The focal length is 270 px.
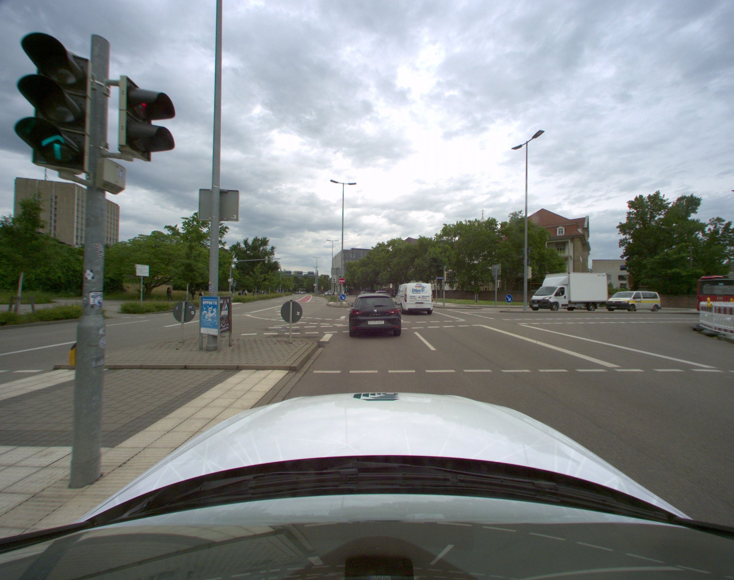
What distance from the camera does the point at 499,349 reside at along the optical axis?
286 inches

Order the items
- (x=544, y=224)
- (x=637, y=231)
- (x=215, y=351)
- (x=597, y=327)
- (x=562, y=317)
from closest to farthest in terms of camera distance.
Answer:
(x=215, y=351) → (x=597, y=327) → (x=562, y=317) → (x=637, y=231) → (x=544, y=224)

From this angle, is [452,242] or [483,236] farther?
[452,242]

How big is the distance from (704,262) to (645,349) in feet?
217

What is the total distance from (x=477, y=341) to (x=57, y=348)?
12.0m

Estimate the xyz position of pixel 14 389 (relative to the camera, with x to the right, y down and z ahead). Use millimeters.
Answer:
(-5591, 1564, 4295)

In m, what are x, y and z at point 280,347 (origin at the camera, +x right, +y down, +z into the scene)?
(-2.37, 1.50, 7.07)

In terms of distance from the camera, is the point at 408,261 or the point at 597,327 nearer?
the point at 597,327

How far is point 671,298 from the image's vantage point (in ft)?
159

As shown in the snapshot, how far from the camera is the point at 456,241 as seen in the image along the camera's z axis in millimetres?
62262

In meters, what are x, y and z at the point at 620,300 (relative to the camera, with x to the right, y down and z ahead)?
(22.65, 1.05, 25.06)

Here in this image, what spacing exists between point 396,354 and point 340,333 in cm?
402

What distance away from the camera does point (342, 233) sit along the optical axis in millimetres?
27627

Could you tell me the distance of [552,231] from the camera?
66219 millimetres

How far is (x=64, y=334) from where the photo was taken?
1042cm

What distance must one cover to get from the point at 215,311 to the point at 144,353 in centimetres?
199

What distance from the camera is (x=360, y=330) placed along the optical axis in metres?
8.20

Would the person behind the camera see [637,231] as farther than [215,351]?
Yes

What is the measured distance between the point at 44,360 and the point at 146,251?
94.6 feet

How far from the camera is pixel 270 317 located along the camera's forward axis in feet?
54.2

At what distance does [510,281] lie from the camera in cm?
6123

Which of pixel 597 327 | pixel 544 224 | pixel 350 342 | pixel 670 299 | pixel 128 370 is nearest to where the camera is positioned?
pixel 128 370

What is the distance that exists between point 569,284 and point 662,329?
437 inches
